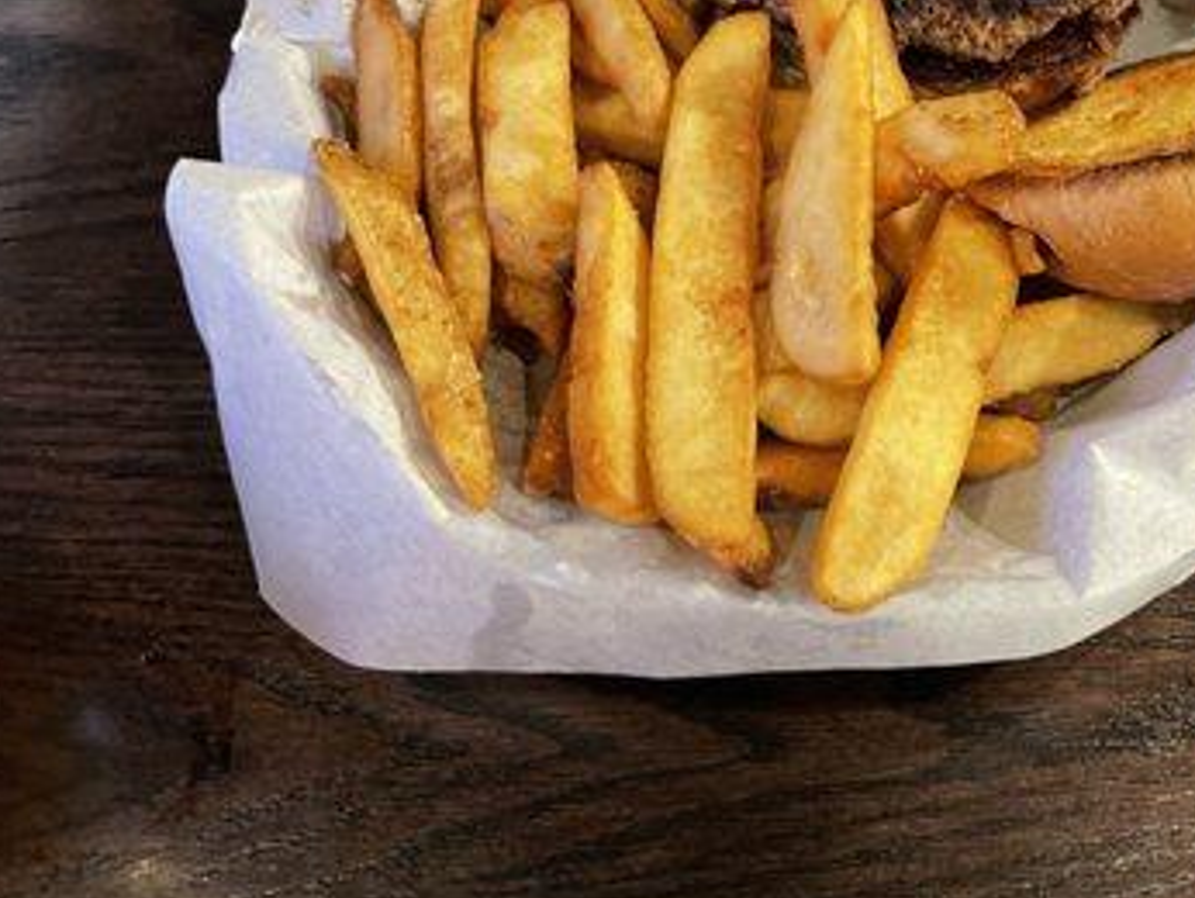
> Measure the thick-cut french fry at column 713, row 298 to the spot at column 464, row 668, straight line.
My estimate is 3.6 in.
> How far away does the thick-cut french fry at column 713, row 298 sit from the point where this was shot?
Depth: 21.4 in.
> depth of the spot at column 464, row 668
I'd say 21.2 in.
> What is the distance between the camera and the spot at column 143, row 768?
21.0 in, roughly.
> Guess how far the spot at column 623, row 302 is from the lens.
It's about 21.3 in away.
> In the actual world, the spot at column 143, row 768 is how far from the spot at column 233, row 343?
It comes to 3.5 in.
